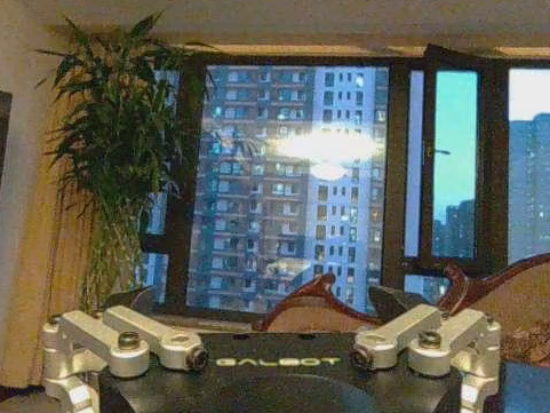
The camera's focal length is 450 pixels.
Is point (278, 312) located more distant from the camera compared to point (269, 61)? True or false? false
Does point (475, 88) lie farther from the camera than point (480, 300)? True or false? true
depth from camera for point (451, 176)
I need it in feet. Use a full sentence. From the lens, point (451, 176) is about 9.2 ft away.
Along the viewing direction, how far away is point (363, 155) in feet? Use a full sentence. The picture puts point (363, 155) at a depth of 9.6 ft.
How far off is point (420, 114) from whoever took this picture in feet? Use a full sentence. The camera is separated from point (420, 114) by 9.5 ft.
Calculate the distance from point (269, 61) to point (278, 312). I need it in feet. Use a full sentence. The estimated distance from point (278, 312) to point (269, 61) is 5.6 ft.
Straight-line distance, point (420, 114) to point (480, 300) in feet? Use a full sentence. Between point (420, 114) and point (480, 300), the distance is 4.3 ft.
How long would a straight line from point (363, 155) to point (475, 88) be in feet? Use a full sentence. The direct distance between point (363, 155) and point (475, 88) works out to 2.6 ft.
